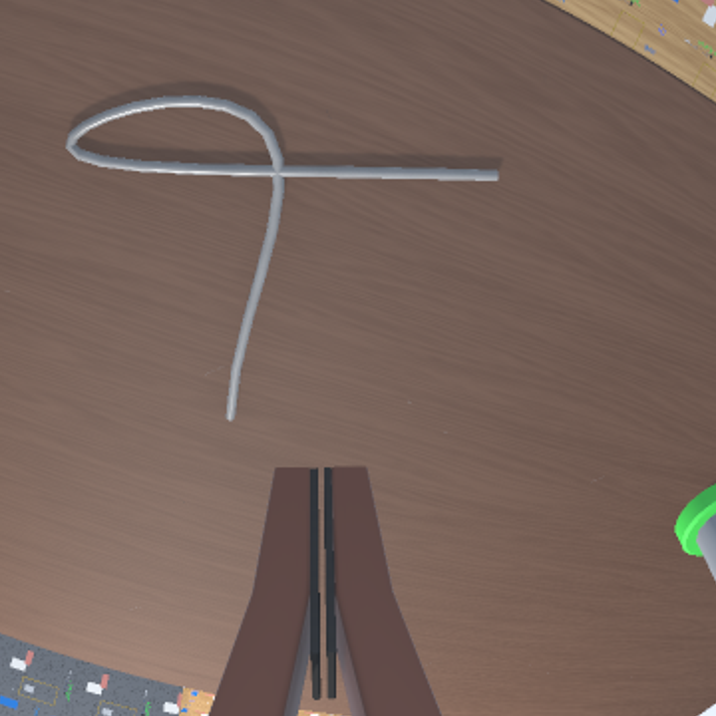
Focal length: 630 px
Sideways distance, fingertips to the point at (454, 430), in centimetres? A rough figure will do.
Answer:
9 cm to the right or so.
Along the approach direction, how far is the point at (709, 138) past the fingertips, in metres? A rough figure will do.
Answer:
Roughly 0.26 m ahead of the tips.
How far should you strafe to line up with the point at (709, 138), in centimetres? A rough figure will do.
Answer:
About 24 cm to the right.
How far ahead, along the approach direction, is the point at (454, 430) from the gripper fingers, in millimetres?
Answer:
256 mm in the pointing direction.
